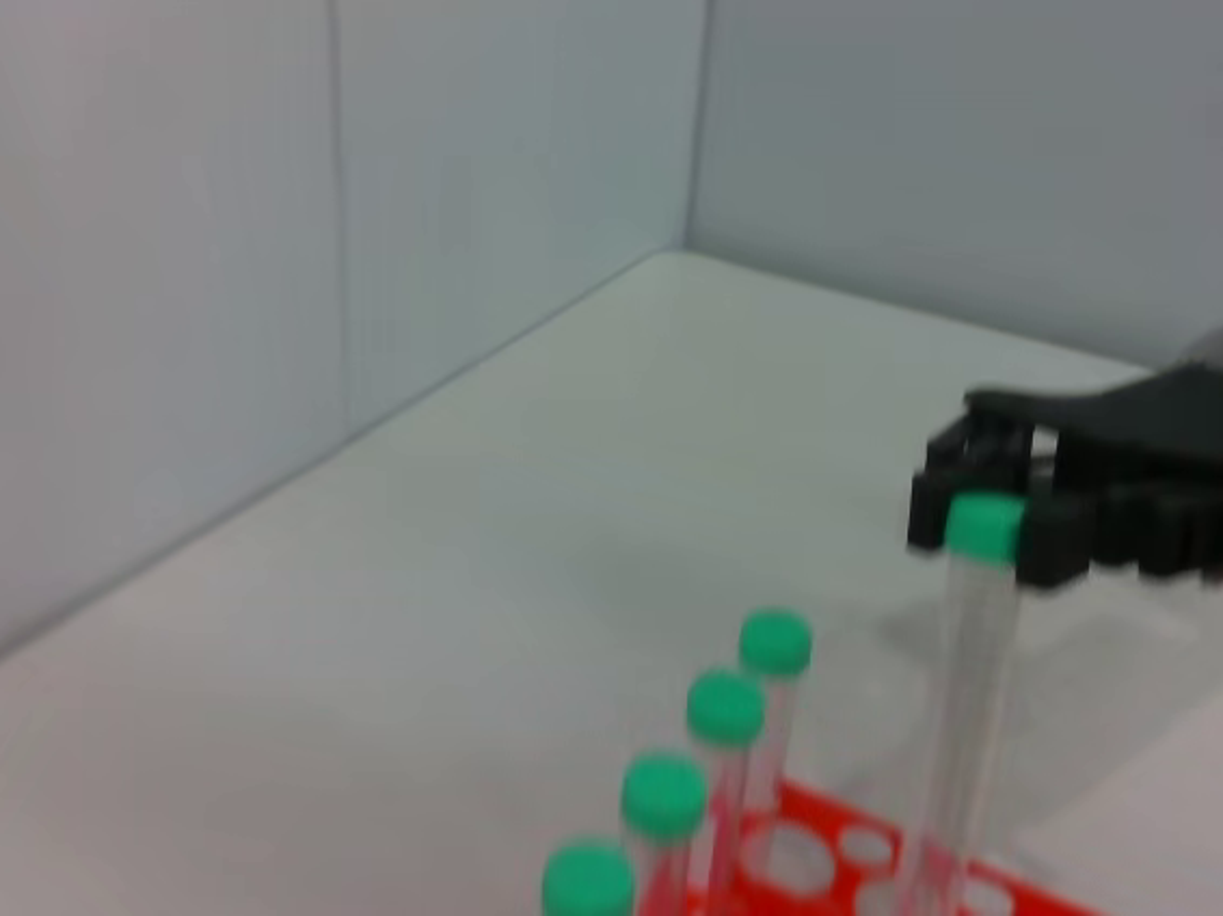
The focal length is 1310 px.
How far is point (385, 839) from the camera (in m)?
0.45
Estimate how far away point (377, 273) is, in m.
0.65
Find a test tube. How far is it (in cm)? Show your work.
Location: (664, 785)
Endpoints: (625, 833), (694, 833)
Span in pixels = 694 − 625 = 69 px
Actual span ≈ 1.7 cm
Depth = focal length × actual span / span in pixels = 1310 × 1.7 / 69 = 32.3 cm
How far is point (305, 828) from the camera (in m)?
0.46
